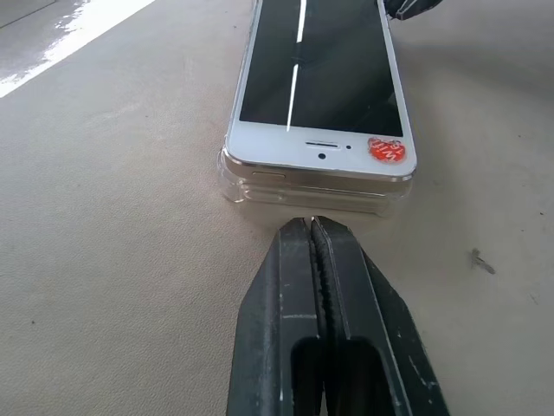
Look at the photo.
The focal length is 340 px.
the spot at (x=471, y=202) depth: 0.11 m
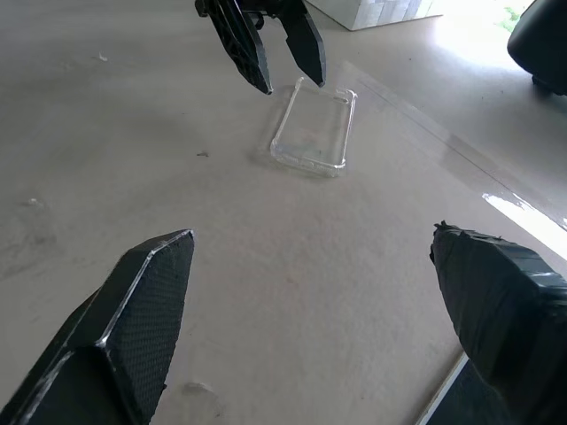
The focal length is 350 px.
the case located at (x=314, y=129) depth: 0.31 m
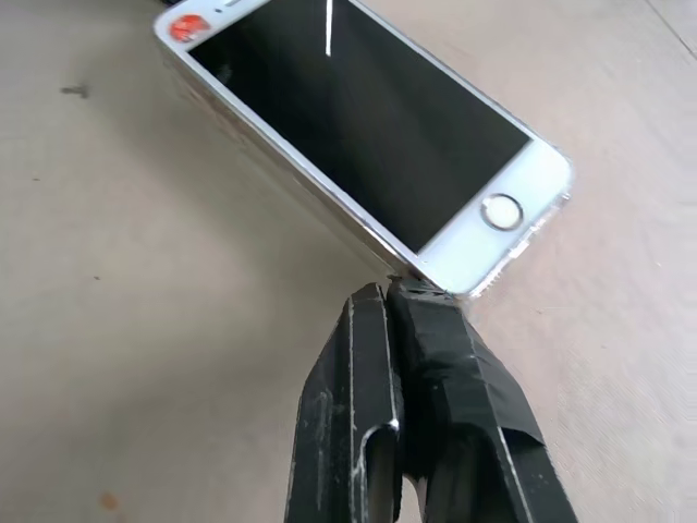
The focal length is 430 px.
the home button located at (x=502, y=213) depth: 0.10 m
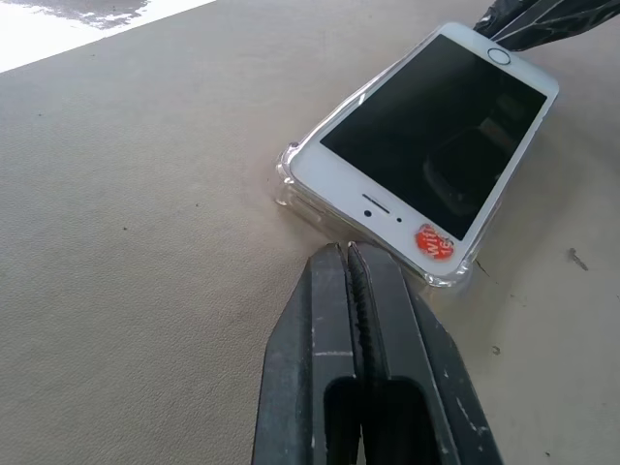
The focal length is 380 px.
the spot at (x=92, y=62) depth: 0.13 m
